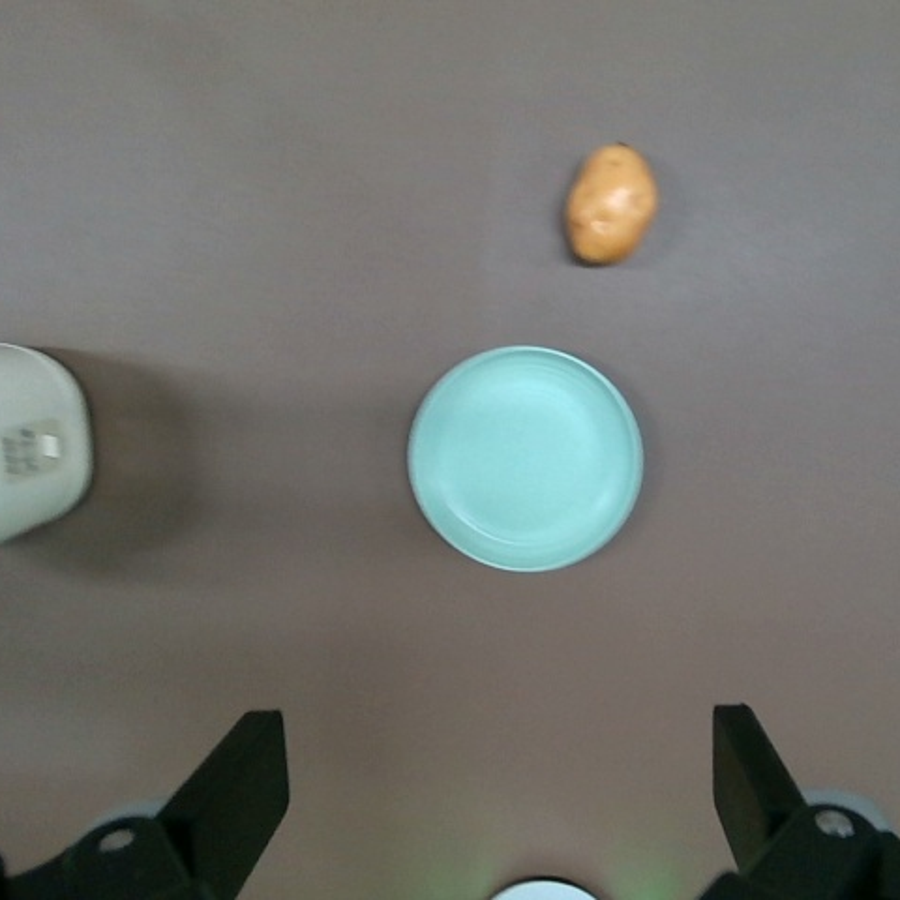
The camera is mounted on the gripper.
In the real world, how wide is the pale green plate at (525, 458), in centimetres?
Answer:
20 centimeters
